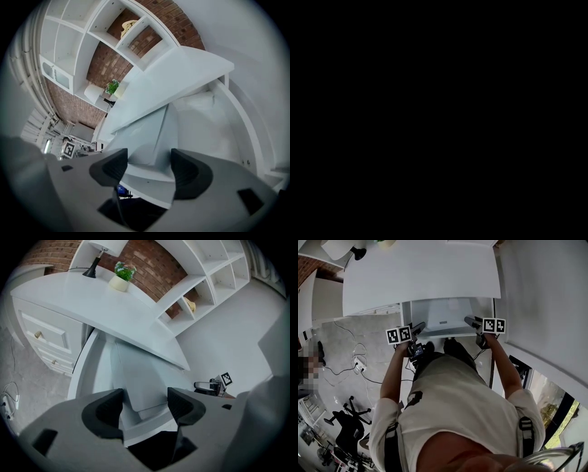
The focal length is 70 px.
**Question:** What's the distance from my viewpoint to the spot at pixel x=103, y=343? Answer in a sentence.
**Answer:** It's about 24.7 cm away.

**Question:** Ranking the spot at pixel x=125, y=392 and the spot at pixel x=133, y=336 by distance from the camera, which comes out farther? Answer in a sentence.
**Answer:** I'd go with the spot at pixel x=133, y=336.

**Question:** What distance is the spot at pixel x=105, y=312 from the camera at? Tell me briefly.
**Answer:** About 16.2 cm.

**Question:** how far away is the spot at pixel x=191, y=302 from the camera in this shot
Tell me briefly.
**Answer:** 40.3 cm.

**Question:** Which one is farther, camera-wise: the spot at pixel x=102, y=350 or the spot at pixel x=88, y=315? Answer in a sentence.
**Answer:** The spot at pixel x=102, y=350 lies farther out.

